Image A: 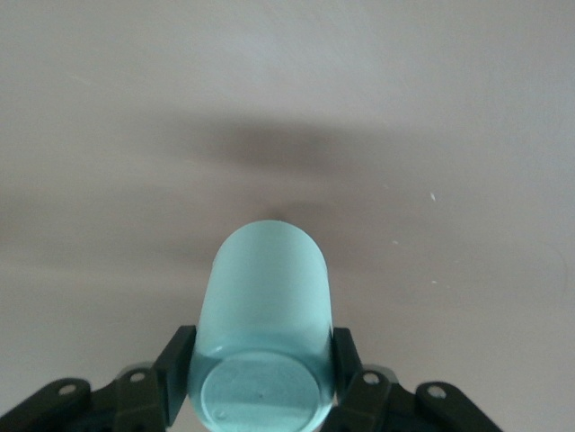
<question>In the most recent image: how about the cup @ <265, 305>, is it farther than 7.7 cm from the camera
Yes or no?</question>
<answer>Yes.</answer>
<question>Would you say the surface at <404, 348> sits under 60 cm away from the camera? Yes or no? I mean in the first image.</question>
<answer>Yes.</answer>
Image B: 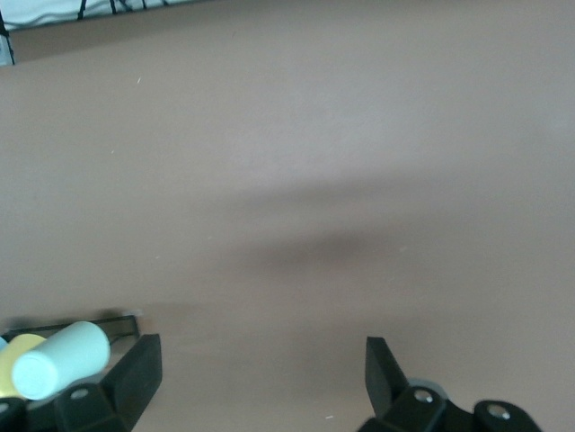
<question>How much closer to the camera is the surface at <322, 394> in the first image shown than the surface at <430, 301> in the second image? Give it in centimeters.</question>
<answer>39 cm.</answer>
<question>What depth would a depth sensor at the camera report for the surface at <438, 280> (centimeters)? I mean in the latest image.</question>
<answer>51 cm.</answer>
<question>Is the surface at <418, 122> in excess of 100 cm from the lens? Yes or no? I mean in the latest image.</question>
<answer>No.</answer>
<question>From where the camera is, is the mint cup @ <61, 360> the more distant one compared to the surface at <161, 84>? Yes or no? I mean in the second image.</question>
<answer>No.</answer>
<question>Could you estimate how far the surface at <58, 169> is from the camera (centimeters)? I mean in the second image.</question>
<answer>52 cm.</answer>
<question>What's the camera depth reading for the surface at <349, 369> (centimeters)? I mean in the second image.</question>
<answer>54 cm.</answer>
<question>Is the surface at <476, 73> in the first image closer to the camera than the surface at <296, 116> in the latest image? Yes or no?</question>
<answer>Yes.</answer>
